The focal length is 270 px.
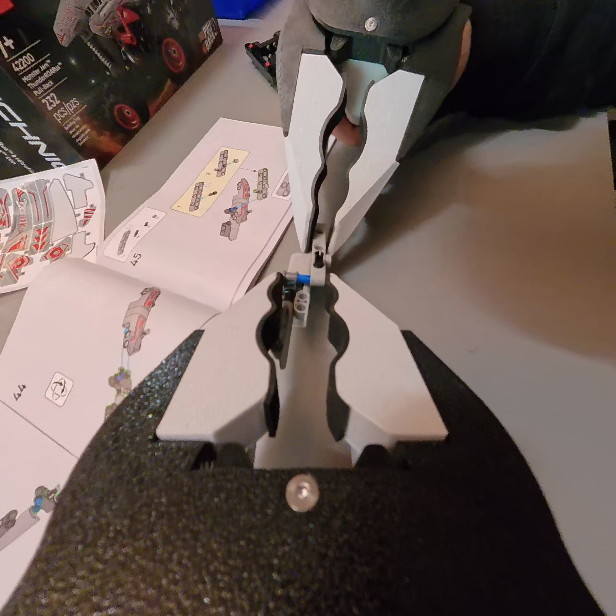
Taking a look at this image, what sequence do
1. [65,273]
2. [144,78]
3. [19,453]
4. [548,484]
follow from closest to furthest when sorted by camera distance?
[548,484], [19,453], [65,273], [144,78]

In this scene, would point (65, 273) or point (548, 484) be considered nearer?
point (548, 484)

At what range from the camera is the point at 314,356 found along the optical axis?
0.546 ft

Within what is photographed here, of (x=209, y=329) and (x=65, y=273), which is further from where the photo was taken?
(x=65, y=273)

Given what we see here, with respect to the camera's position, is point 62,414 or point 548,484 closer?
point 548,484

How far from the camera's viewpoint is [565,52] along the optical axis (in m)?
0.19

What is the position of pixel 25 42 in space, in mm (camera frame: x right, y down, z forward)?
(-199, -188, 188)

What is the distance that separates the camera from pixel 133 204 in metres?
0.24

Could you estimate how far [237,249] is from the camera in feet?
0.66

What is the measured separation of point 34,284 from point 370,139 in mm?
225

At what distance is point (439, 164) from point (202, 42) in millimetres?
326

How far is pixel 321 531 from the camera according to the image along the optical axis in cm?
4.6

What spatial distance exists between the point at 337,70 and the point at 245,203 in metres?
0.11

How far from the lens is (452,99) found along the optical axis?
0.739 feet

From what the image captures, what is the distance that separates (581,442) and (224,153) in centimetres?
32.5

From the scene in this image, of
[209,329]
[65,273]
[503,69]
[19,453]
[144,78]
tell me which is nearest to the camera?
[209,329]

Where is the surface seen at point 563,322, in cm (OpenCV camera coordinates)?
(15.1, 0.8, 16.3)

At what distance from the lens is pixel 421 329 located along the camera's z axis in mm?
168

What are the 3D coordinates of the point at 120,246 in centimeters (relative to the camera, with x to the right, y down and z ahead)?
(-14.5, -4.8, 20.8)

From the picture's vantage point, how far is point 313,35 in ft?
0.46

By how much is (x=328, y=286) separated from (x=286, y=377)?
0.217ft

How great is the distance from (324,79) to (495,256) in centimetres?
15.2

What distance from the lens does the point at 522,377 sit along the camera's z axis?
0.499 ft
